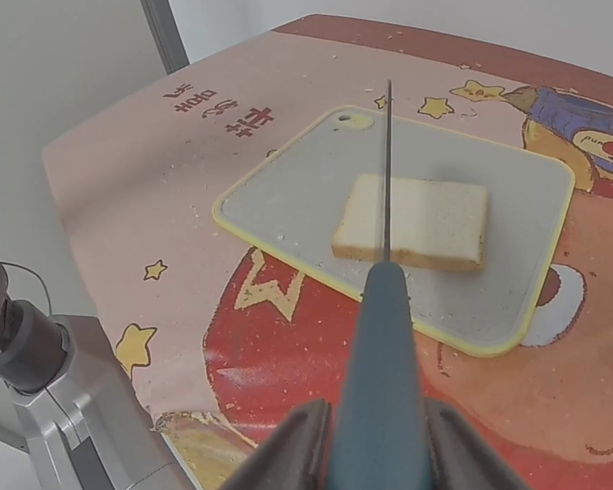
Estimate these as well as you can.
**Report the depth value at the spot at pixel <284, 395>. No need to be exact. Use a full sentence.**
Relative to the camera, the spot at pixel <284, 395> sits at a depth of 20 centimetres.

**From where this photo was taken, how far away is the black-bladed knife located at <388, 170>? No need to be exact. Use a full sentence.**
The camera depth at the black-bladed knife located at <388, 170> is 30 centimetres.

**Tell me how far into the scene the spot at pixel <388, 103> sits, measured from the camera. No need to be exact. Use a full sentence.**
From the viewpoint of this photo, the spot at pixel <388, 103> is 38 centimetres away.

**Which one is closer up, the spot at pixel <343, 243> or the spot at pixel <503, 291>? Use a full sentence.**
Of the two, the spot at pixel <343, 243> and the spot at pixel <503, 291>, the one nearest the camera is the spot at pixel <503, 291>.

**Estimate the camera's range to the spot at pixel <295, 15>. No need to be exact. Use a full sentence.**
Measured from the camera, the spot at pixel <295, 15> is 77 centimetres away.

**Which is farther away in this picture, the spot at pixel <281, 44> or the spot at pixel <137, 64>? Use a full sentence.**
Comparing the spot at pixel <137, 64> and the spot at pixel <281, 44>, the more distant object is the spot at pixel <137, 64>.

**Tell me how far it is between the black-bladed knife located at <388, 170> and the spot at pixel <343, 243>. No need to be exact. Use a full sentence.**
The black-bladed knife located at <388, 170> and the spot at pixel <343, 243> sit about 9 centimetres from each other.

